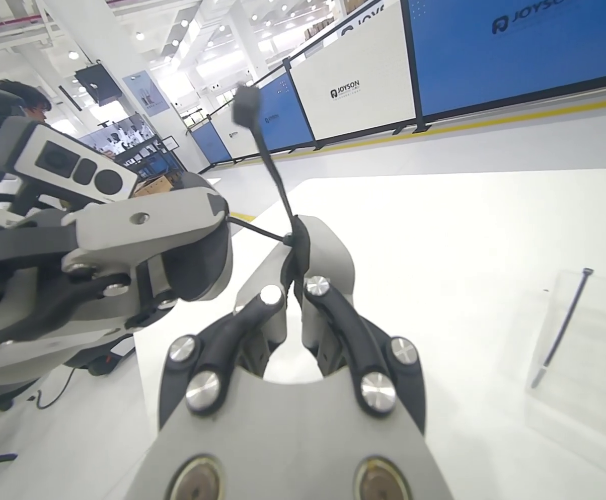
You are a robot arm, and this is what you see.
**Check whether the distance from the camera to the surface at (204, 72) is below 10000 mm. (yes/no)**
Yes

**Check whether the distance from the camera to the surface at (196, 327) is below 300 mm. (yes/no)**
No

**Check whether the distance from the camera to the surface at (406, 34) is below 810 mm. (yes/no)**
No

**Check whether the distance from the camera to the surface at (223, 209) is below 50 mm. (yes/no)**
No

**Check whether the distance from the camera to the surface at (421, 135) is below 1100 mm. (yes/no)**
No

